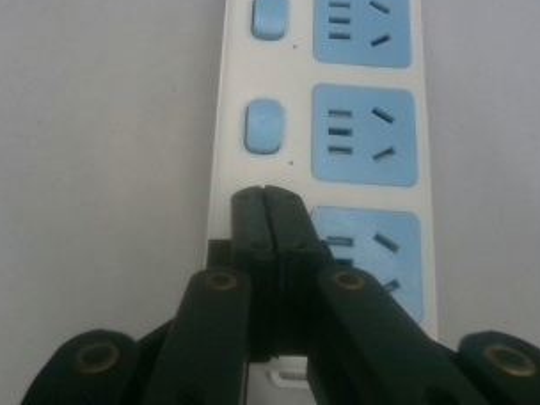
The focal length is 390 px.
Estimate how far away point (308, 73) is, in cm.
13.1
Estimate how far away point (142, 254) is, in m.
0.145
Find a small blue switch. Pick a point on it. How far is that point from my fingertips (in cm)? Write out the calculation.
Where the fingertips would meet: pixel (259, 214), depth ≈ 11.2 cm
Small blue switch: pixel (263, 116), depth ≈ 12.5 cm
Forward = object depth − fingertip depth = 12.5 − 11.2 = 1.3 cm
Right of the fingertips ≈ 0.3 cm
Down from the fingertips ≈ -3.1 cm
Total distance = √(forward² + right² + down²) = √(1.3² + 0.3² + (-3.1)²) = 3.4 cm
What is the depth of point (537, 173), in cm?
15.4
